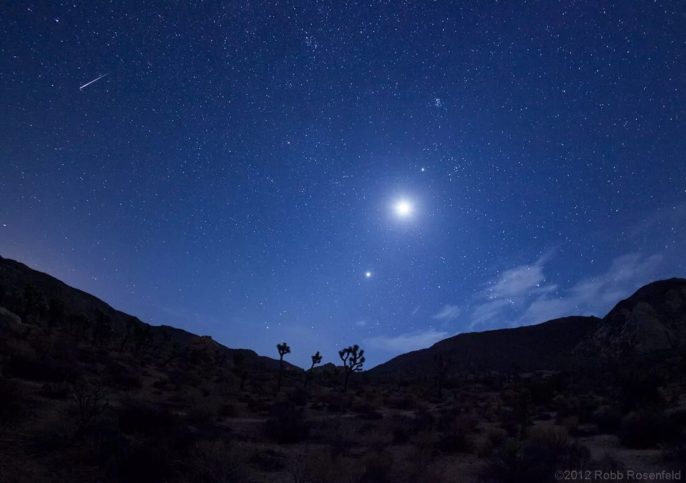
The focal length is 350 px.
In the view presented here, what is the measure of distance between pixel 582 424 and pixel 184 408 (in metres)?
20.1

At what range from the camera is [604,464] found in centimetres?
906

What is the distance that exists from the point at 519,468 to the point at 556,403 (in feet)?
60.2

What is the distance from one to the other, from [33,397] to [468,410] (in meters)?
23.0

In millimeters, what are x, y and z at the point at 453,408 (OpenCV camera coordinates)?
(7295, 11057, 23328)

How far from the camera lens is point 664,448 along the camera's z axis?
419 inches

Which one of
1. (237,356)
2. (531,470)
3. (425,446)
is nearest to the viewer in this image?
(531,470)

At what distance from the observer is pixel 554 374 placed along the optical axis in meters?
45.3

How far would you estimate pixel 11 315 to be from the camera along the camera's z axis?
96.7ft

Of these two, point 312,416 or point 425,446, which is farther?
point 312,416

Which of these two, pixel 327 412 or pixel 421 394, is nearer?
pixel 327 412

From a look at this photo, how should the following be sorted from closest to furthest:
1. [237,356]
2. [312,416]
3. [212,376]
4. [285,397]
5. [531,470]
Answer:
[531,470] < [312,416] < [285,397] < [212,376] < [237,356]

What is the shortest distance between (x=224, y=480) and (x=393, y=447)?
27.3ft

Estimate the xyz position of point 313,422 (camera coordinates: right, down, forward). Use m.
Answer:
(-1.45, 8.88, 17.25)

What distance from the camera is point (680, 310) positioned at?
75.2 metres

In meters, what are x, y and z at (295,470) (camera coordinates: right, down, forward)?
(-1.28, 6.21, 9.54)

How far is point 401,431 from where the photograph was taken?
15.2 m

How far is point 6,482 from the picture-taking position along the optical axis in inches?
267

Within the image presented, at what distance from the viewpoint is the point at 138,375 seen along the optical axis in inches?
882

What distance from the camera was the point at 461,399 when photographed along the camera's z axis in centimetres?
3053

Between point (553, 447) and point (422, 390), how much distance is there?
102 feet

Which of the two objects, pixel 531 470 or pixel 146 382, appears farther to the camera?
pixel 146 382

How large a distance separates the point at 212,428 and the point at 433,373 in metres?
65.5
